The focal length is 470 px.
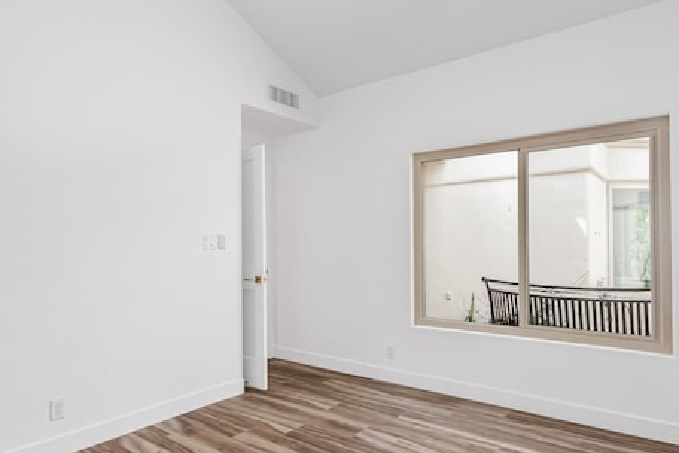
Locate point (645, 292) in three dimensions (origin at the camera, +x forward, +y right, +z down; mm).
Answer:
(3110, 2004, 441)

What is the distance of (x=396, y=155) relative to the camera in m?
4.18

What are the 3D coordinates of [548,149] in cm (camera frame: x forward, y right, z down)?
(353, 154, -56)

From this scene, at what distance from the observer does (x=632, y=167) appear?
3207 mm

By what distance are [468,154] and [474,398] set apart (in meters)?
1.94

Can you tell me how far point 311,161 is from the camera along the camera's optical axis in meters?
4.77

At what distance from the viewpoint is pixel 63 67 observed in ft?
9.12

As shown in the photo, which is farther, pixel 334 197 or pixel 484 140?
pixel 334 197

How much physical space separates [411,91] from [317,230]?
1.57m

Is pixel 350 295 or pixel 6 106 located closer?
pixel 6 106

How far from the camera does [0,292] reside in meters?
2.43

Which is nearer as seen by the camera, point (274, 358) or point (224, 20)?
point (224, 20)

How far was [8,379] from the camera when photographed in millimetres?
2423

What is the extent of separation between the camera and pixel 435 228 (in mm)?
4168

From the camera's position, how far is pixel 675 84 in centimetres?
294

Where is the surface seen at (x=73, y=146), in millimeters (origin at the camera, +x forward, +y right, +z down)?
(2793, -1595, -473)

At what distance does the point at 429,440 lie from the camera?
285 cm

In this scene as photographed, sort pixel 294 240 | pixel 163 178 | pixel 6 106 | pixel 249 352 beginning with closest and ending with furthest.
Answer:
pixel 6 106
pixel 163 178
pixel 249 352
pixel 294 240

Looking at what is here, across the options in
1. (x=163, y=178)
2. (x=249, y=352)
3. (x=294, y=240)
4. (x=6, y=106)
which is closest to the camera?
(x=6, y=106)

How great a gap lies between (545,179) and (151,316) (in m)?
3.04

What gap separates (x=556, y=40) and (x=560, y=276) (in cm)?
167

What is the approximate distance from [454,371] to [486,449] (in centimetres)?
102

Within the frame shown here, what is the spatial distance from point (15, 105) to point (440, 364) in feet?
11.2
